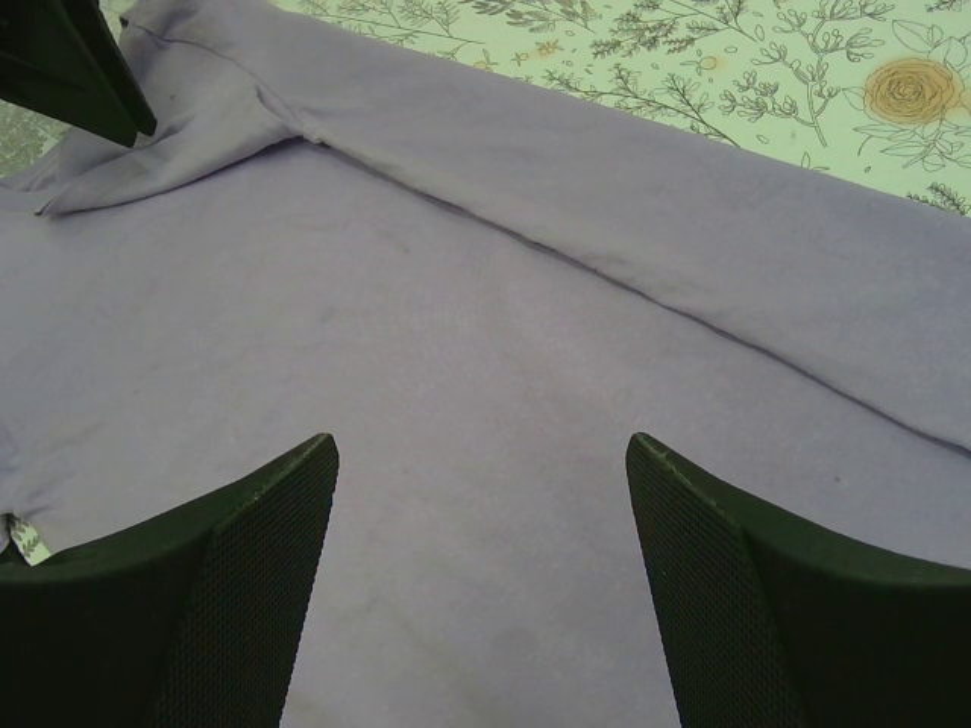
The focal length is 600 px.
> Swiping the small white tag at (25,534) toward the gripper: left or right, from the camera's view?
right
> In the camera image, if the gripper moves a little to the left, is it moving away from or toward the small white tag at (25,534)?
toward
